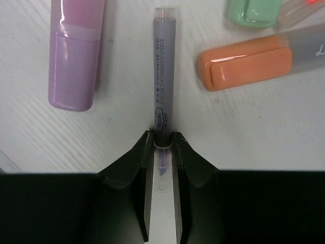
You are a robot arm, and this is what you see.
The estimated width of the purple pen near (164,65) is 0.01 metres.
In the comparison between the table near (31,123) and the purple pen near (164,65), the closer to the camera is the purple pen.
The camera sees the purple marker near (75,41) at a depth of 0.11 metres.
